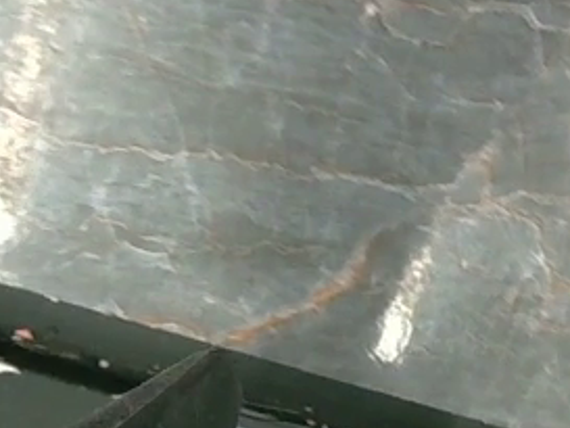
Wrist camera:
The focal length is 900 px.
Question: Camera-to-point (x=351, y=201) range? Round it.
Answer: Close to 15 inches.

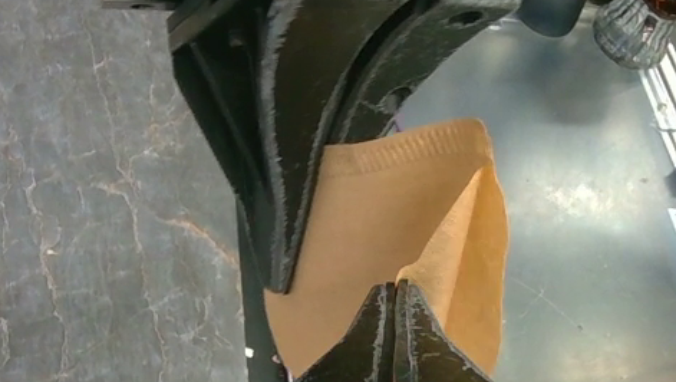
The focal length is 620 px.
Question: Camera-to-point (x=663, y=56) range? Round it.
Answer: Close to 31 inches.

